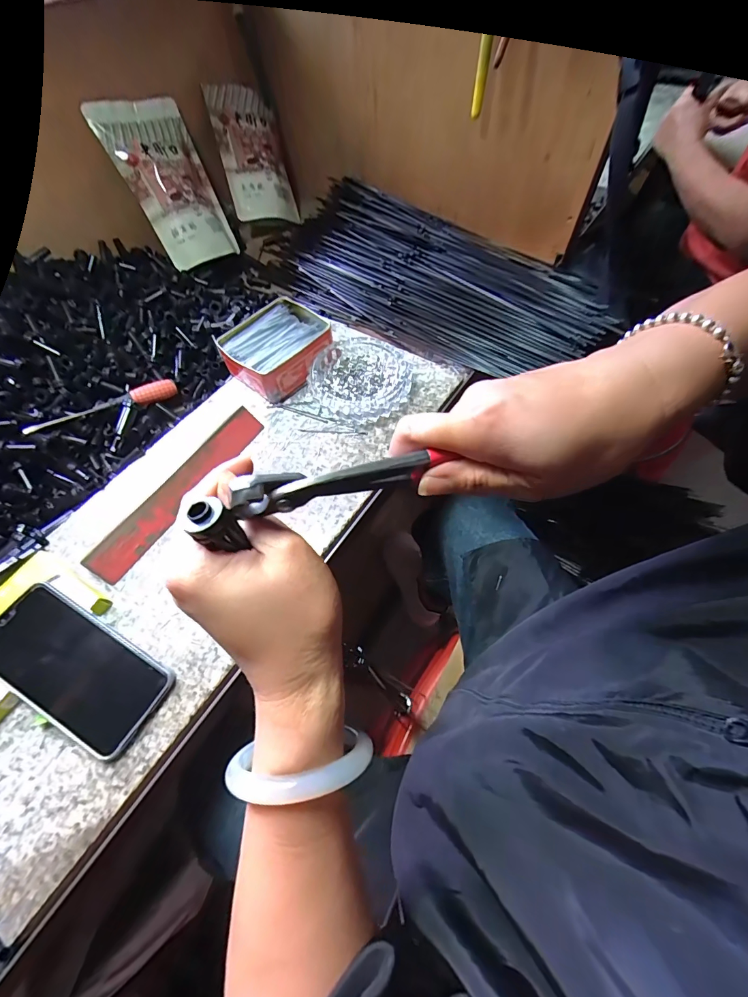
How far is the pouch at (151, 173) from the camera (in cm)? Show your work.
Opposite edges: (120, 100), (219, 259)
Actual size ≈ 28.6 cm
Size in the image = √((219 − 120)² + (259 − 100)²) = 187 px
Focal length ≈ 390 px
Distance = focal length × actual size / size in the image = 390 × 28.6 / 187 = 59.6 cm
